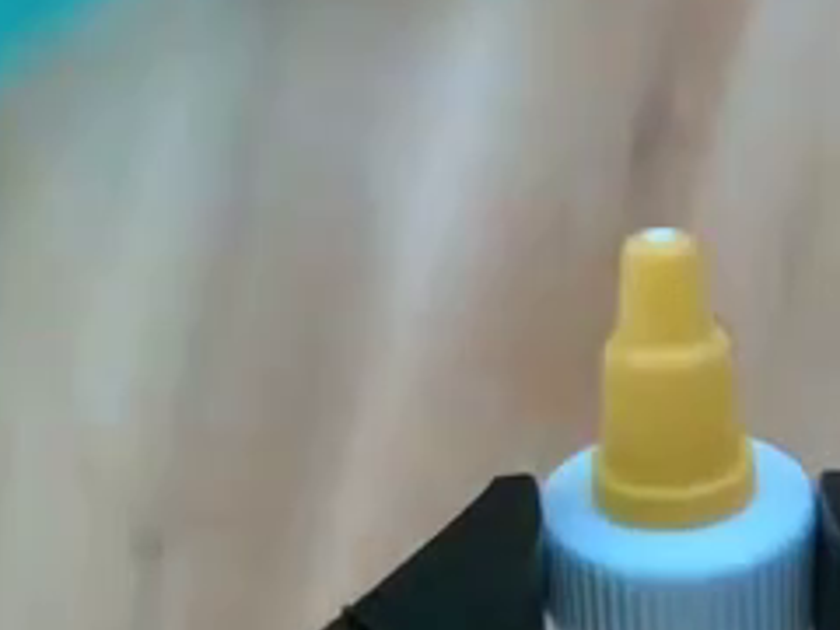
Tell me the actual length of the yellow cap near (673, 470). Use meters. It comes to about 0.025 meters.
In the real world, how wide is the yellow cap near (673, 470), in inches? Maybe 0.4 inches.
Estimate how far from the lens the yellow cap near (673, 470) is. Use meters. 0.098 meters, roughly.
